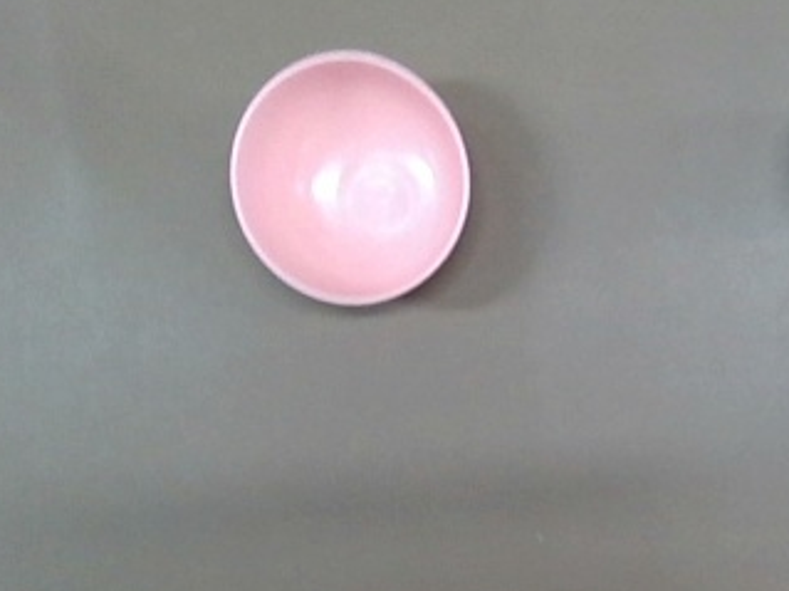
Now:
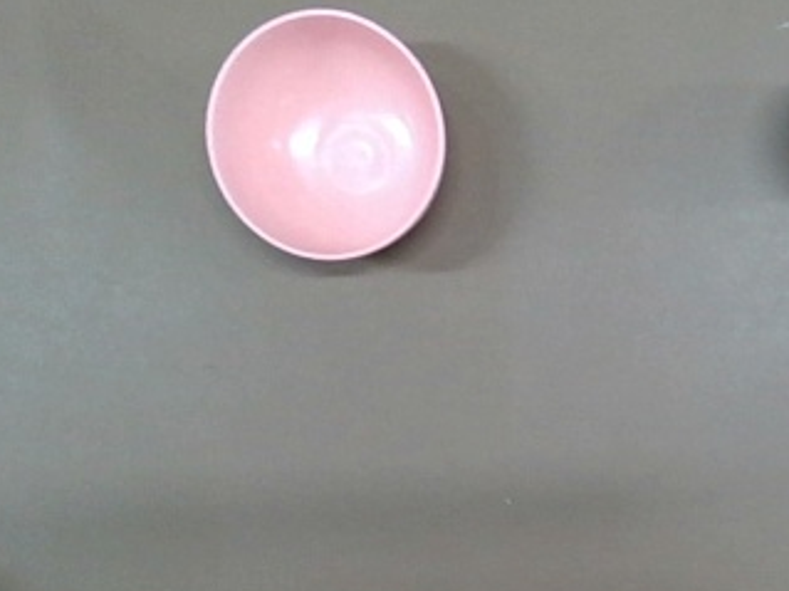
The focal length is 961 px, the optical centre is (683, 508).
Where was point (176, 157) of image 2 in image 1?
[199, 202]
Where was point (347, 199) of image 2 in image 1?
[371, 240]
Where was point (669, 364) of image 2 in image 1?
[698, 396]
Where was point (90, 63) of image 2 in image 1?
[110, 111]
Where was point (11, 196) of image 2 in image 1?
[35, 246]
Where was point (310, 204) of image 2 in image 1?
[334, 246]
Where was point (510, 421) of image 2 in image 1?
[540, 457]
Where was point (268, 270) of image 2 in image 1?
[293, 313]
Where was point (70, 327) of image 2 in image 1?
[97, 375]
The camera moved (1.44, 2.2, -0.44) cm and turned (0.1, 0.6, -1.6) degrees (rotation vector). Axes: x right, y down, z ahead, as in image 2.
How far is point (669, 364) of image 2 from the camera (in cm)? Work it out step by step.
In image 1: (698, 396)
Lens distortion: small
With the camera's turn undone = (698, 396) rotated by (-0.1, -0.6, 1.6) degrees = (691, 398)
Parallax in y = 398 − 364 = 34 px
Pixels from centre = 398 − 508 = -110 px
Depth = (focal length × move down − pixels from centre × move ahead) ÷ parallax = (961 × 2.2 − (-110) × (-0.44)) ÷ 34 = (2114.2 − 48.4) ÷ 34 = 2065.8 ÷ 34 = 60.8 cm
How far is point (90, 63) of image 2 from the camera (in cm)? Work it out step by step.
In image 1: (110, 111)
Lens distortion: too large to triangulate
Depth by eye ≈ 57.8 cm
